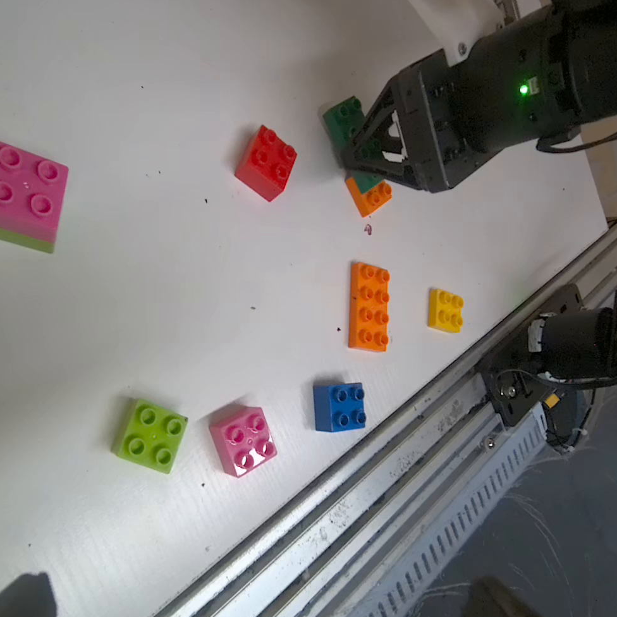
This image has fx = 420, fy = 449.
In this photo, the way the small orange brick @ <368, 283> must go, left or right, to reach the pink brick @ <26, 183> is left.
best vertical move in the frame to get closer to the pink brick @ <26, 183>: up
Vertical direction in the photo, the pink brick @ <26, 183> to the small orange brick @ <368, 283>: down.
